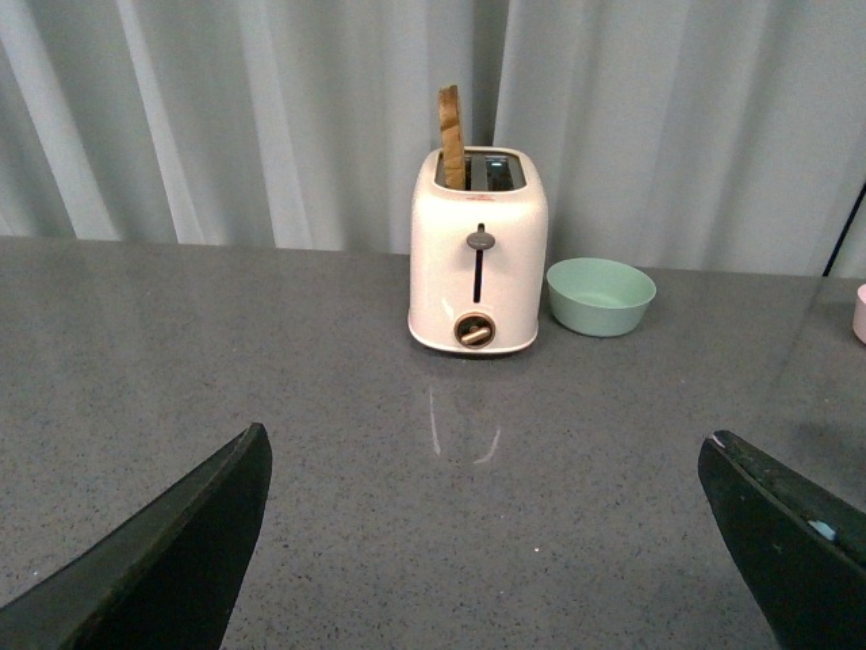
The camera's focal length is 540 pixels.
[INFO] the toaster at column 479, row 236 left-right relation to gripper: right
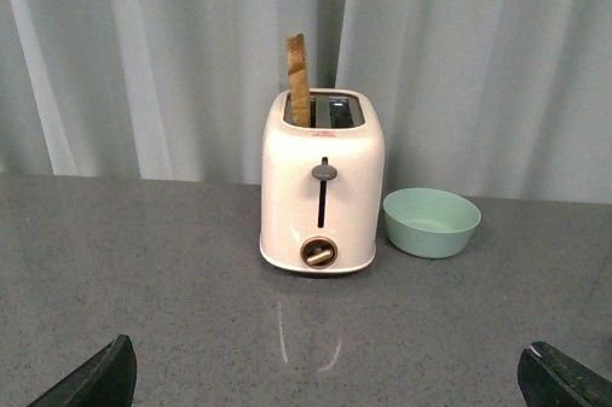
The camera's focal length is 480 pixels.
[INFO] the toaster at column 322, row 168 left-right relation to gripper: right
